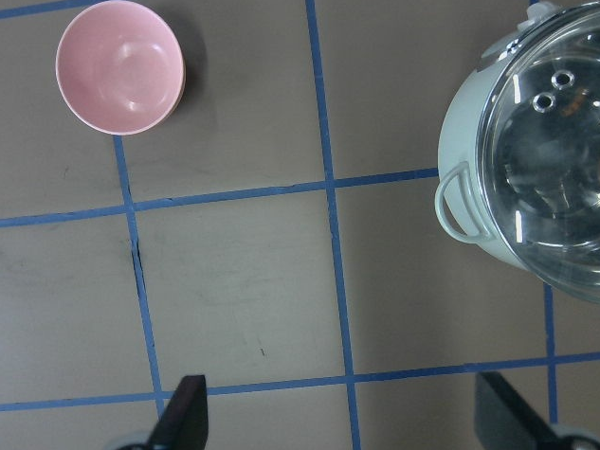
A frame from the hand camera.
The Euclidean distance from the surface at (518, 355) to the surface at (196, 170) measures 438 mm.
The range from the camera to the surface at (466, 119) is 401 mm.
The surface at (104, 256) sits 531 mm from the camera.
